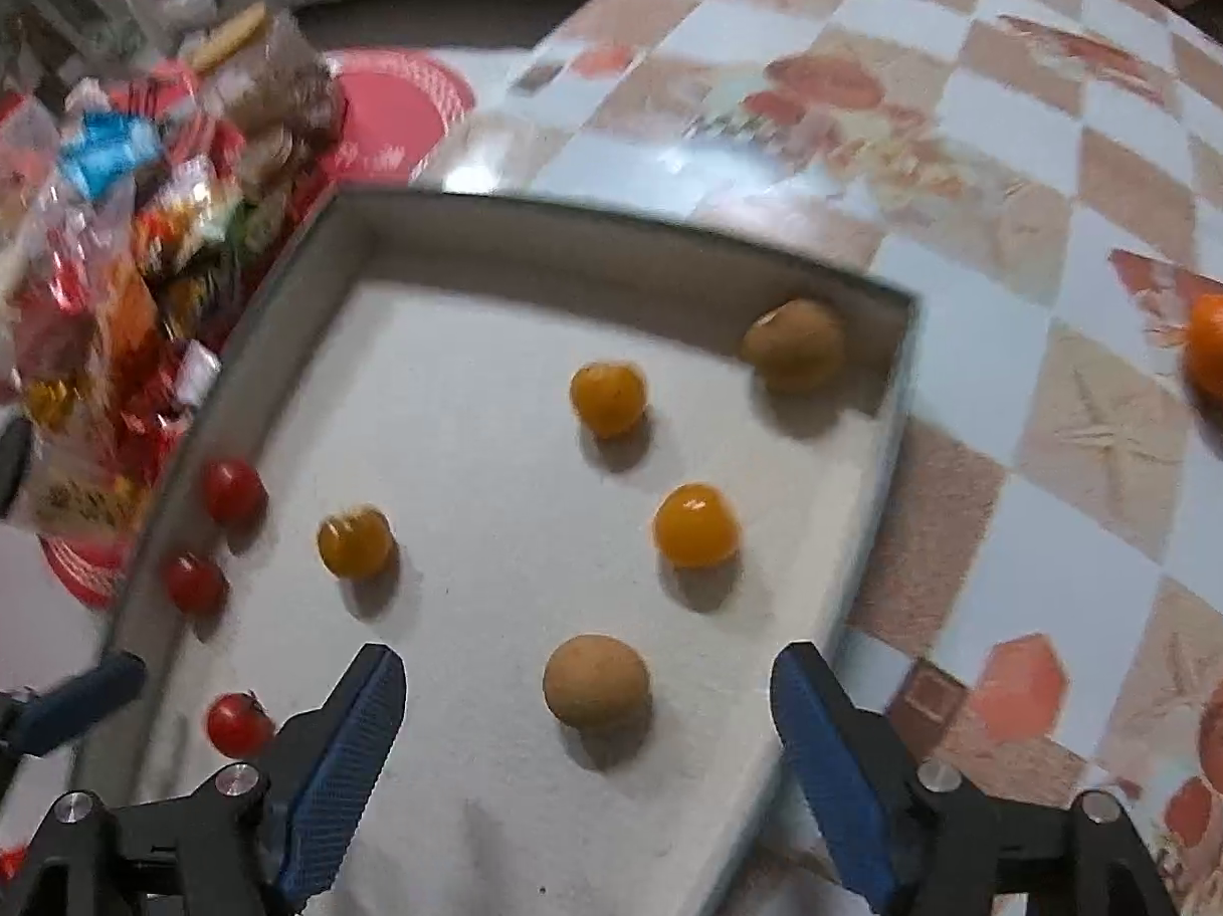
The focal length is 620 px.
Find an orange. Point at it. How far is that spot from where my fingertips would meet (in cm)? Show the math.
Where the fingertips would meet: pixel (591, 665), depth ≈ 12.9 cm
Orange: pixel (698, 531), depth ≈ 14.9 cm
Forward = object depth - fingertip depth = 14.9 - 12.9 = 2.0 cm
Right of the fingertips ≈ 2.6 cm
Down from the fingertips ≈ -2.8 cm
Distance = √(forward² + right² + down²) = √(2.0² + 2.6² + (-2.8)²) = 4.3 cm
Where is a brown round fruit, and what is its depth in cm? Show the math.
Location: (598, 681)
Opposite edges: (543, 681), (648, 681)
Size in the image = 648 - 543 = 105 px
Real size ≈ 2.5 cm
Depth = focal length × real size / size in the image = 620 × 2.5 / 105 = 14.8 cm
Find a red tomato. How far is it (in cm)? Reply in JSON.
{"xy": [240, 727], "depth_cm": 16.3}
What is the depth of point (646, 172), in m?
0.211
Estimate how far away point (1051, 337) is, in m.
0.156
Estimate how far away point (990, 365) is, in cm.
16.0
